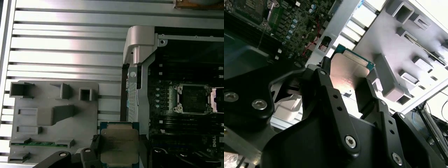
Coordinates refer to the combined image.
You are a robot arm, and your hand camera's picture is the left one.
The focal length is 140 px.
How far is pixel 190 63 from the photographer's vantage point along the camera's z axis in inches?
13.66

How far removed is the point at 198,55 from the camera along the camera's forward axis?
29.7cm

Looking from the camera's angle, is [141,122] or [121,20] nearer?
[141,122]

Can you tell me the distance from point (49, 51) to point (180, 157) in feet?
1.254

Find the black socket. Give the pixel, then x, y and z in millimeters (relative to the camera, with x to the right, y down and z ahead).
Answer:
(192,99), at (198, 35, 337)

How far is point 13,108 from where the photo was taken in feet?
1.196

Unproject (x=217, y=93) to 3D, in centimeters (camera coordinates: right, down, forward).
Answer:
(26.4, 2.0, 34.1)

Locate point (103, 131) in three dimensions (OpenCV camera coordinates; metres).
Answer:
(-0.009, 0.051, 0.153)

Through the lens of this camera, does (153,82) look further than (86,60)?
No

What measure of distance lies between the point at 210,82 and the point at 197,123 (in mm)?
107

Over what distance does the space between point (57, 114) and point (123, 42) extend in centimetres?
25.0

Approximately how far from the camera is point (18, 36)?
38.6cm

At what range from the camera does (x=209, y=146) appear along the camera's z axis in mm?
328

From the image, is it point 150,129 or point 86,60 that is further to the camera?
point 86,60

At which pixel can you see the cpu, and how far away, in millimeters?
[119, 143], 151 millimeters

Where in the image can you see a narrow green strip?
(42,143)

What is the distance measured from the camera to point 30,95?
1.177 feet

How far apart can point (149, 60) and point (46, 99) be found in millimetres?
278

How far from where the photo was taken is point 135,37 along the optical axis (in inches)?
8.03

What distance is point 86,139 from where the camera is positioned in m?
0.346
